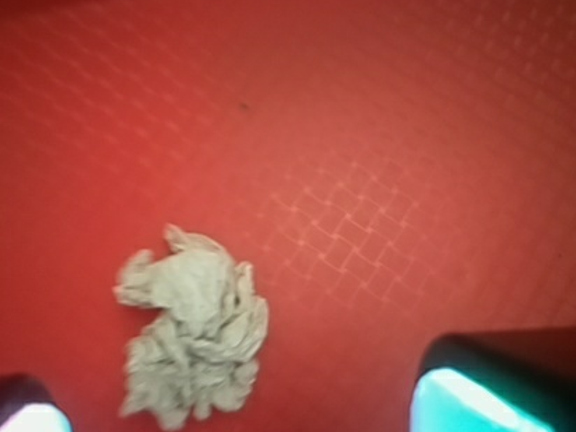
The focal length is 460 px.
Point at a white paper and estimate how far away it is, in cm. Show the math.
Position in the image: (193, 325)
Opposite edges: (187, 233), (198, 420)
Size in the image = √((198 - 187)² + (420 - 233)²) = 187 px
Real size ≈ 5.9 cm
Distance = focal length × real size / size in the image = 460 × 5.9 / 187 = 14.5 cm
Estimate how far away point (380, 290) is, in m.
0.157
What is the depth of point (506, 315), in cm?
15.3
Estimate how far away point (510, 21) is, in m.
0.171
